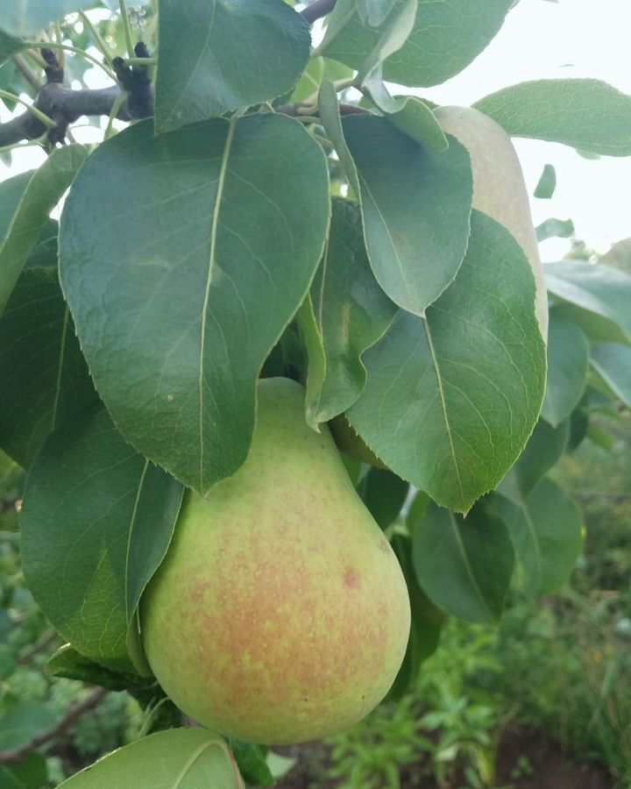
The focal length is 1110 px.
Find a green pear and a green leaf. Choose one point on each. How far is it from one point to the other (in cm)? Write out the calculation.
Green pear: pixel (278, 591), depth ≈ 29.0 cm
Green leaf: pixel (215, 269), depth ≈ 27.4 cm
Difference in the image plane ≈ 8.3 cm
Depth difference = 29.0 - 27.4 = 1.6 cm
Total distance = √(difference in the image plane² + depth difference²) = √(8.3² + 1.6²) = 8.5 cm
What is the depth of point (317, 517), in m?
0.31
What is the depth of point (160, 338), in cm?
26.8
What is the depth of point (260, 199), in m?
0.28
